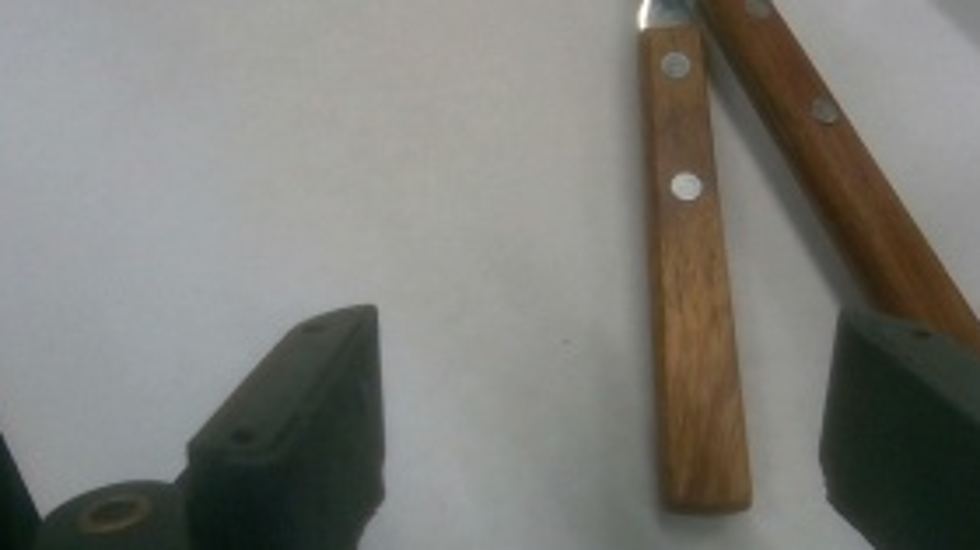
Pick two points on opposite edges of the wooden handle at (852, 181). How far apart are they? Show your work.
Physical size: about 1.4 cm
Endpoints: (815, 205), (877, 165)
Size in pixels = sqrt((877 - 815)^2 + (205 - 165)^2) = 74 px
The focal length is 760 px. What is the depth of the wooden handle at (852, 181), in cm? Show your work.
Distance from the camera = focal length * physical size / size in pixels = 760 * 1.4 / 74 = 14.4 cm
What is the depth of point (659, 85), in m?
0.15
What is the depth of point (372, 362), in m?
0.09
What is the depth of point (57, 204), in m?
0.16
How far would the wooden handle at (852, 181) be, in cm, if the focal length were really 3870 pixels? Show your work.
Distance from the camera = focal length * physical size / size in pixels = 3870 * 1.4 / 74 = 73.2 cm
